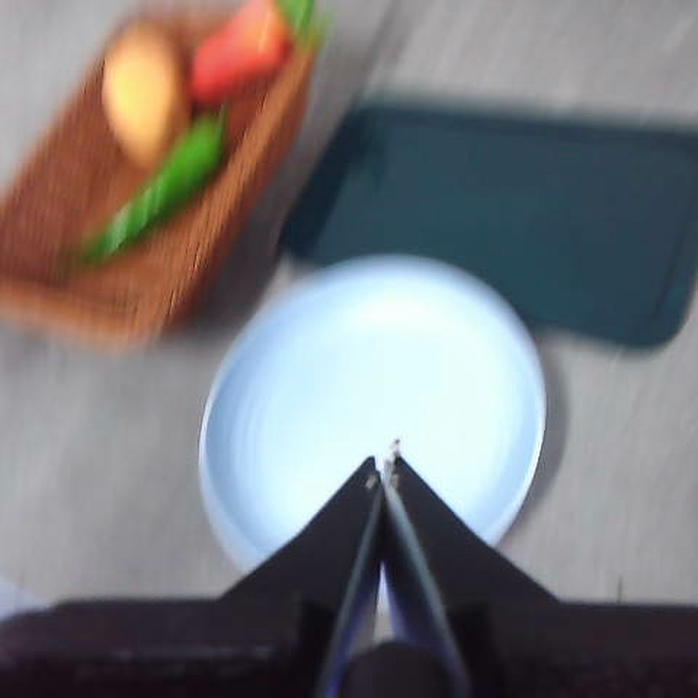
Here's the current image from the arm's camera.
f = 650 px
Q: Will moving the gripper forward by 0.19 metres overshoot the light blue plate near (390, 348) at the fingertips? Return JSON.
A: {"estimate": false}
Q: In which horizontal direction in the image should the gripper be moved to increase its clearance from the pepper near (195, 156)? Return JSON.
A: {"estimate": "right"}
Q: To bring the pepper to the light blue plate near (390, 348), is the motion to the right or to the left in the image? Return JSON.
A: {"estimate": "right"}
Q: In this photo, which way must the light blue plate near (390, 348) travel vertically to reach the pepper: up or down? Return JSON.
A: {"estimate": "up"}
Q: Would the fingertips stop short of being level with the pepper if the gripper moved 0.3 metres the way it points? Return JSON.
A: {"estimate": true}
